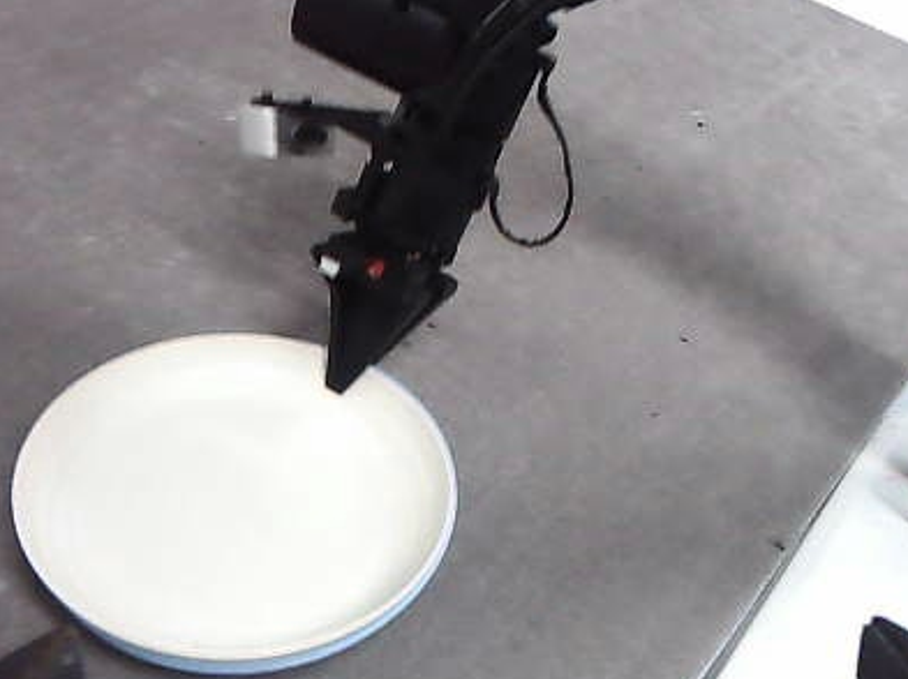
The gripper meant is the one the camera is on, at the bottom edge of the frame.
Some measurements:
To line up with the white plate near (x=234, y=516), the gripper must shift left.
